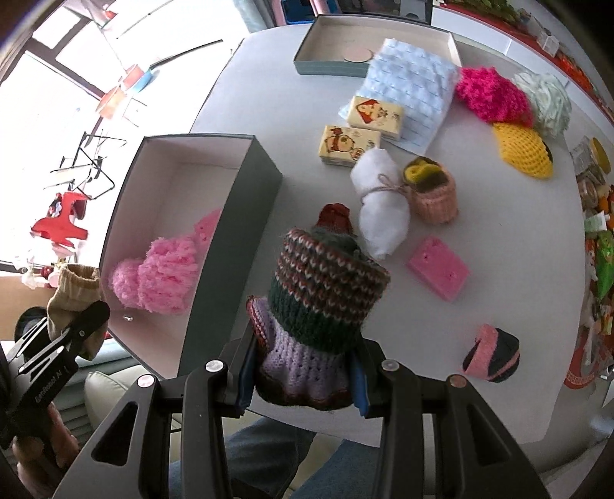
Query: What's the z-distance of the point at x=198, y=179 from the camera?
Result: Seen from the camera, the point at x=198, y=179 lies at a depth of 13.1 inches.
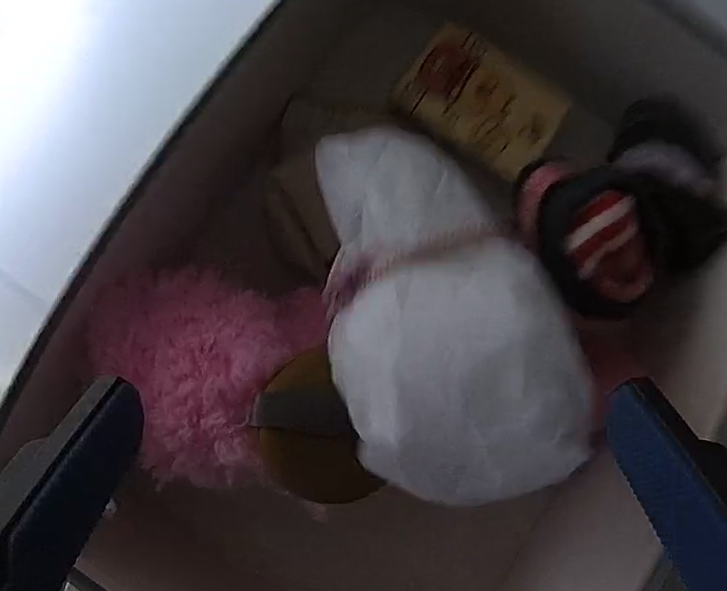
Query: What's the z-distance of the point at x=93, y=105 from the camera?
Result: Seen from the camera, the point at x=93, y=105 lies at a depth of 31.7 inches.
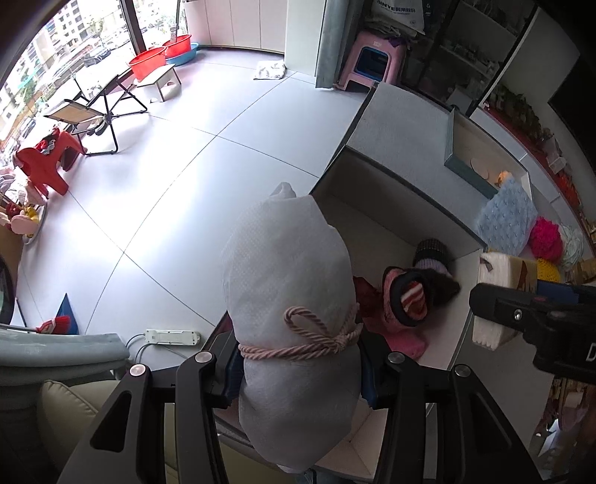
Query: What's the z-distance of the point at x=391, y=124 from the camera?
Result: Seen from the camera, the point at x=391, y=124 lies at a depth of 14.8 inches.
